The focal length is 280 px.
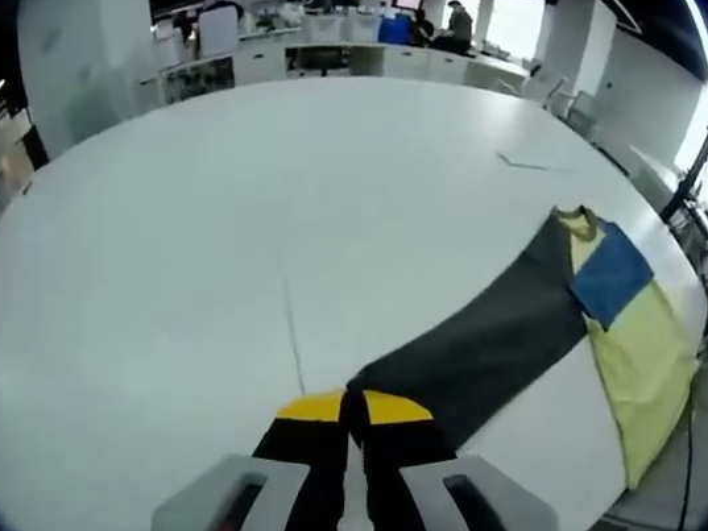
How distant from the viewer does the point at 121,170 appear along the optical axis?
417mm

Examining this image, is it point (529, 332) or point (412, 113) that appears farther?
point (412, 113)

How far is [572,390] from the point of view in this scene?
20.5 centimetres

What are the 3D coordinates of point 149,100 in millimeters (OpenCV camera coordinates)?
(-1777, -1461, 1627)

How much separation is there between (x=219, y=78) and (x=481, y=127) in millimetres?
3992

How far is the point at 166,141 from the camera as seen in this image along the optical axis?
483 millimetres

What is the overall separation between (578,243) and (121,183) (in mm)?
823

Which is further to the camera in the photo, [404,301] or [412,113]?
[412,113]

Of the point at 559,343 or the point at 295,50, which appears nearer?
the point at 559,343

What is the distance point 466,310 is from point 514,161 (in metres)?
0.418

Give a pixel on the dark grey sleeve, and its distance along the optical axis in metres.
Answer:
[485, 339], 0.235 metres

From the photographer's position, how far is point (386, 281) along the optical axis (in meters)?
0.281

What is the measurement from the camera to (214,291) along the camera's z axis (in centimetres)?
25.9

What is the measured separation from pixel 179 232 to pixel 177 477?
0.283 meters

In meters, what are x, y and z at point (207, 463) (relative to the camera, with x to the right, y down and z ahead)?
(-0.117, 0.157, 0.158)

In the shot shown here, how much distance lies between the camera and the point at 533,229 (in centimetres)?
35.4

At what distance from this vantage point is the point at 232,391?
201mm

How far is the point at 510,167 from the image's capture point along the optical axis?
0.469 m
